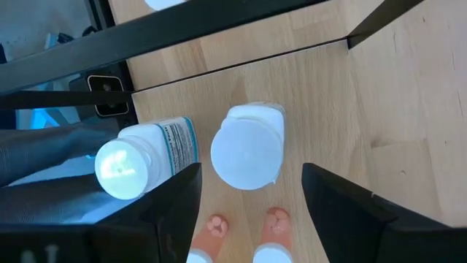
### The distance from the gripper fingertips to the white cap located at (246,150) is what?
1) 2 centimeters
2) 5 centimeters
3) 3 centimeters
1) 2 centimeters

